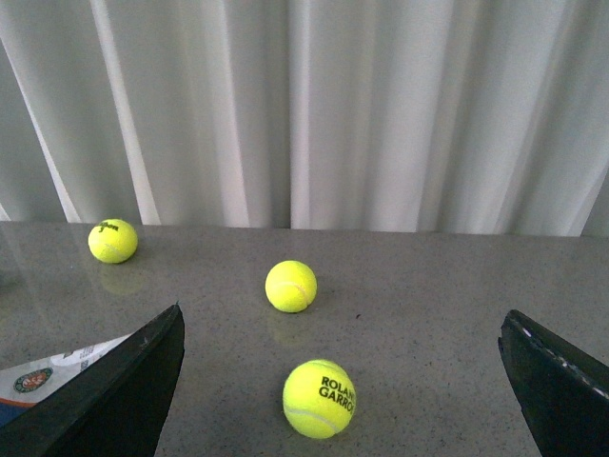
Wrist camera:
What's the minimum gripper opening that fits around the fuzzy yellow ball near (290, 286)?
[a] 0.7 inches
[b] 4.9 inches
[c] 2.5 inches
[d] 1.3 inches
[c]
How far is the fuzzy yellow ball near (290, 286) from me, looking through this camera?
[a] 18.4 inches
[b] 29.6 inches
[a]
